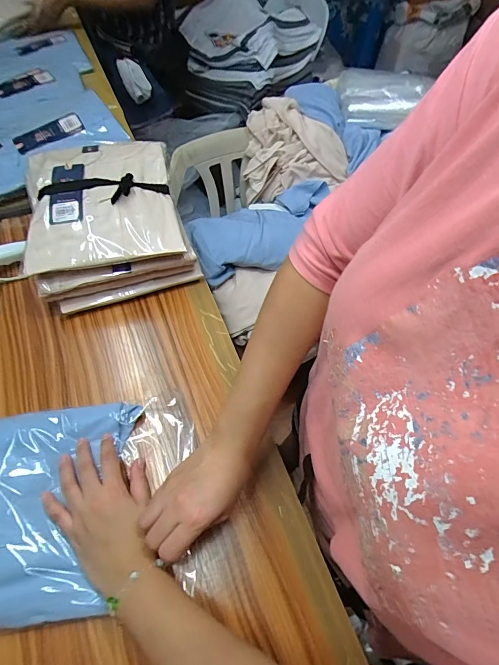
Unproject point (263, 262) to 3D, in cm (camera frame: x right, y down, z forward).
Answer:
(3.2, -16.0, 85.7)

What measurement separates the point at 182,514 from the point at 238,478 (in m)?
0.060

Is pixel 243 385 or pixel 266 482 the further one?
pixel 266 482

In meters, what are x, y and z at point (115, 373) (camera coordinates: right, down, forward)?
(-0.178, 0.054, 0.497)

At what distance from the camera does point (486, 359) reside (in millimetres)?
178

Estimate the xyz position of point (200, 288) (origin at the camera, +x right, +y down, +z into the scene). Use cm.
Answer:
(-7.6, -6.8, 57.8)

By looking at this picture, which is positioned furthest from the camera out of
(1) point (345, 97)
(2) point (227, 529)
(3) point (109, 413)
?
(1) point (345, 97)

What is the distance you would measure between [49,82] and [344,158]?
0.744 m

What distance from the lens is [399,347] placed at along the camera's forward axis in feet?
0.703

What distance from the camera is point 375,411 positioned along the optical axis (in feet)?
0.732

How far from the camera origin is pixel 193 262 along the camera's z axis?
551 mm

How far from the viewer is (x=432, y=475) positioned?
172 mm

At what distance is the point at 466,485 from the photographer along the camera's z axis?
157mm

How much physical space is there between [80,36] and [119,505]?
1229 millimetres

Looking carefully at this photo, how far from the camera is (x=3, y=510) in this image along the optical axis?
36.8cm

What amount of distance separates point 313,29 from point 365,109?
2.682 feet

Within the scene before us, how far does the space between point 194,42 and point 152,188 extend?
1.385 m

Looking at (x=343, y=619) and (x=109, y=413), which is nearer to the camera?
(x=343, y=619)

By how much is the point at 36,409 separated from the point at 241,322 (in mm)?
453

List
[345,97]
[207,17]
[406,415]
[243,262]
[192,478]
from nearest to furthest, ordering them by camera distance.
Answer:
[406,415] → [192,478] → [243,262] → [345,97] → [207,17]

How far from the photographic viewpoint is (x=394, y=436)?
0.204 metres

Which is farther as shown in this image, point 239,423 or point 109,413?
point 109,413

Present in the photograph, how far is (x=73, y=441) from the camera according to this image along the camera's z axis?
1.400 ft
